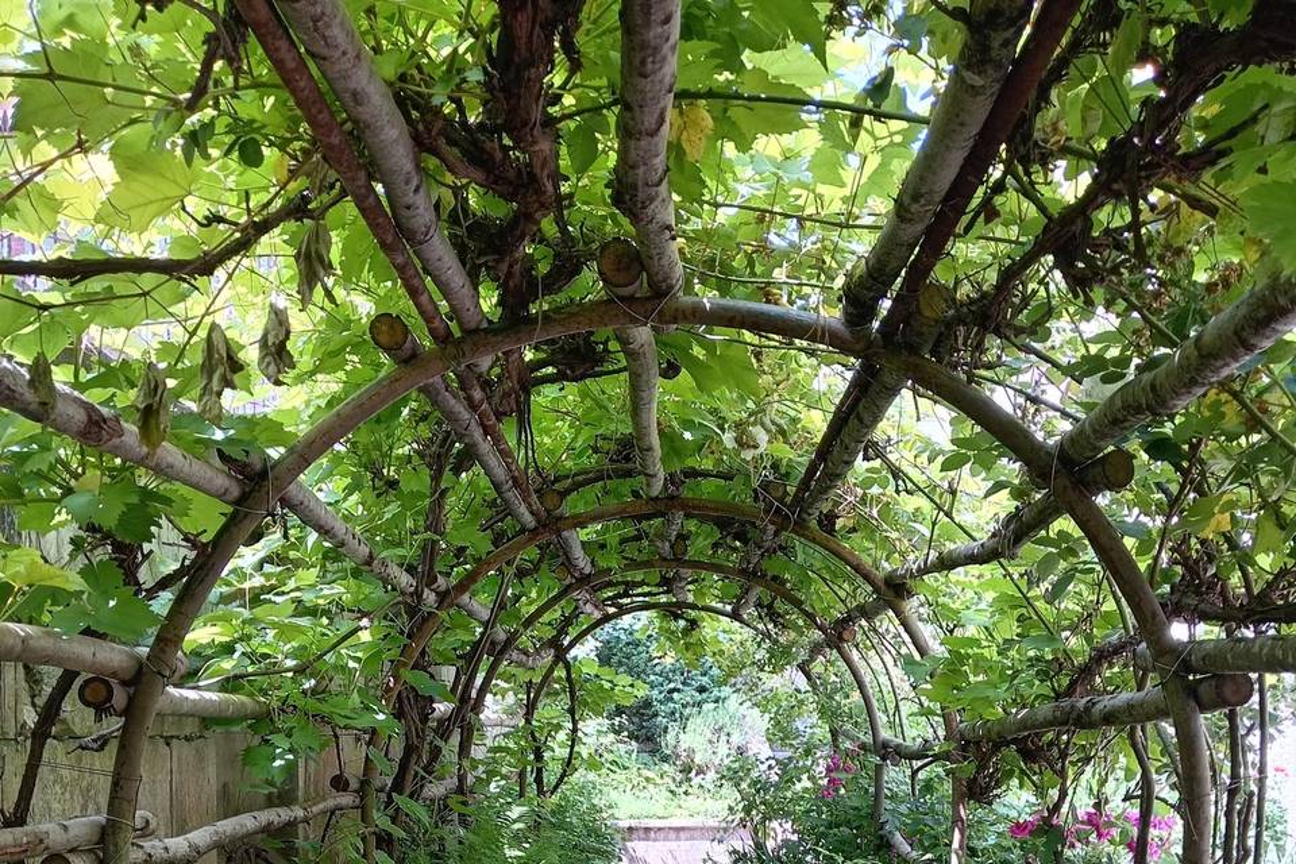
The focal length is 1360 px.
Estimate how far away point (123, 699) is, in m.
2.92
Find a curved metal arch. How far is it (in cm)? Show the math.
Position in the image: (701, 513)
Edges: (478, 562), (903, 598)
Size in the image = sqrt((903 - 478)^2 + (598 - 562)^2) = 427 px
Actual size: about 147.5 cm
Depth = focal length * actual size / size in the image = 1360 * 147.5 / 427 = 469.8 cm
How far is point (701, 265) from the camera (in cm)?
338.4
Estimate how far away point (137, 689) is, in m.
2.92
